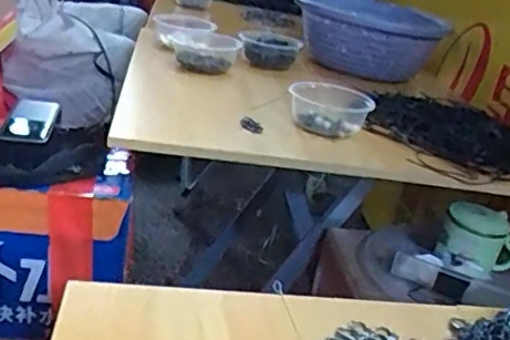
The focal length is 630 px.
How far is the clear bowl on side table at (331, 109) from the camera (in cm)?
84.0
